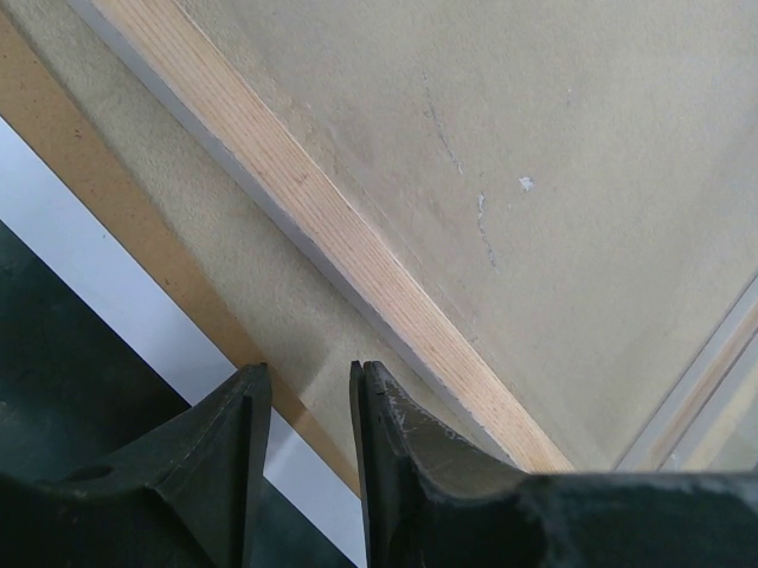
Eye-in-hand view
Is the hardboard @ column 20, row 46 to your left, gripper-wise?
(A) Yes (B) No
(A)
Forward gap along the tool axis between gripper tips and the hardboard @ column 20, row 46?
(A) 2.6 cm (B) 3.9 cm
(B)
